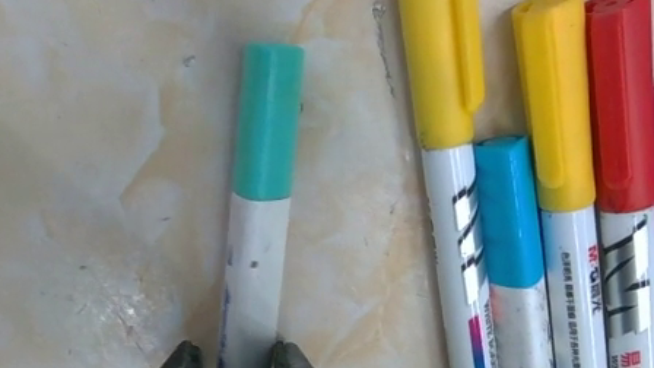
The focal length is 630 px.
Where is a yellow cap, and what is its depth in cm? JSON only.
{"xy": [426, 13], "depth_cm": 11.6}
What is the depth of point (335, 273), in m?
0.144
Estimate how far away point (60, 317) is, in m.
0.152
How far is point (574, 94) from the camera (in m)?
0.118
